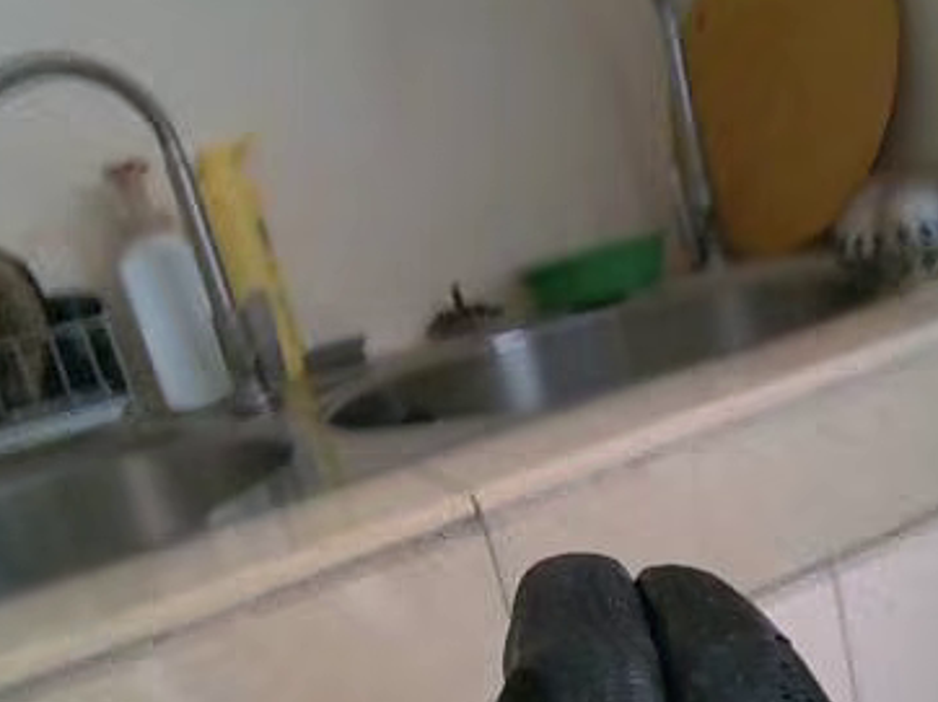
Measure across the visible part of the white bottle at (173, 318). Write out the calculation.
Actual span ≈ 18.3 cm
Edge pixels: (127, 164), (200, 407)
Span in pixels = √((200 - 127)² + (407 - 164)²) = 254 px
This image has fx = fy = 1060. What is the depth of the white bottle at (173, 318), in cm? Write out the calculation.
Distance = focal length × actual span / span in pixels = 1060 × 18.3 / 254 = 76.4 cm
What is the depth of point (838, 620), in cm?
44.0
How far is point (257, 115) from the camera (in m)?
0.842
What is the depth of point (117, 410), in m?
0.769
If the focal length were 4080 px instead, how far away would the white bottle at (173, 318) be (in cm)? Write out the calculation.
Distance = focal length × actual span / span in pixels = 4080 × 18.3 / 254 = 294.0 cm
